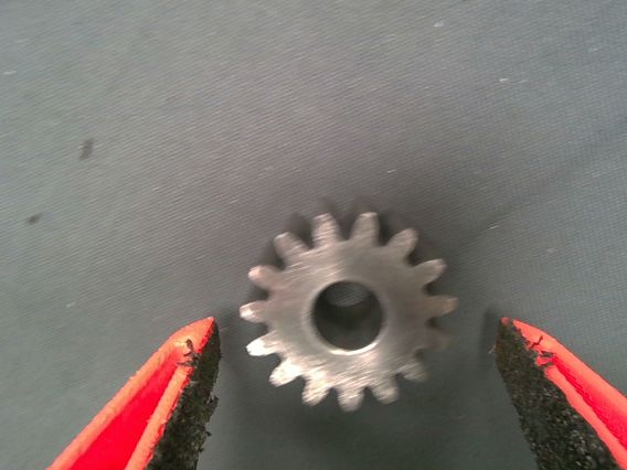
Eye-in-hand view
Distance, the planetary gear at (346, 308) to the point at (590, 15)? 8.7 cm
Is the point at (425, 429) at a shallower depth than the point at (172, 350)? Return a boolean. False
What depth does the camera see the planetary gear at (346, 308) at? 10.3 cm
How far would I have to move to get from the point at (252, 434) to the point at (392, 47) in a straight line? 10.5 cm
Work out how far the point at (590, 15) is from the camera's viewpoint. 9.3 cm
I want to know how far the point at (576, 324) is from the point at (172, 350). 9.8 cm
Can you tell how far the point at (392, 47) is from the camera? 9.6 cm
